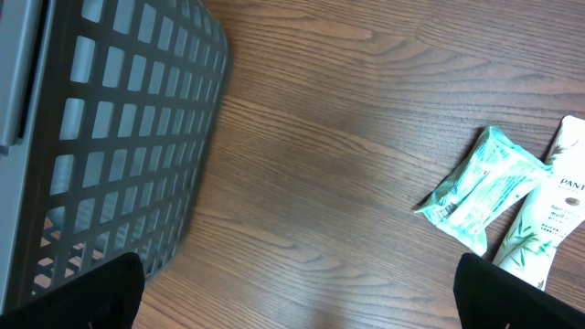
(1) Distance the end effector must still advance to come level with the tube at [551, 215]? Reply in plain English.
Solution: The fingertips would come level with the tube at [551, 215] after a forward move of 187 mm.
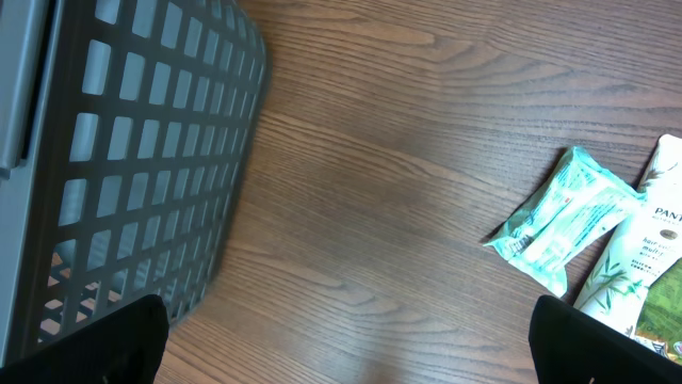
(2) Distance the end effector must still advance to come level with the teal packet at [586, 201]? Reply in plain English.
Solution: The fingertips would come level with the teal packet at [586, 201] after a forward move of 200 mm.
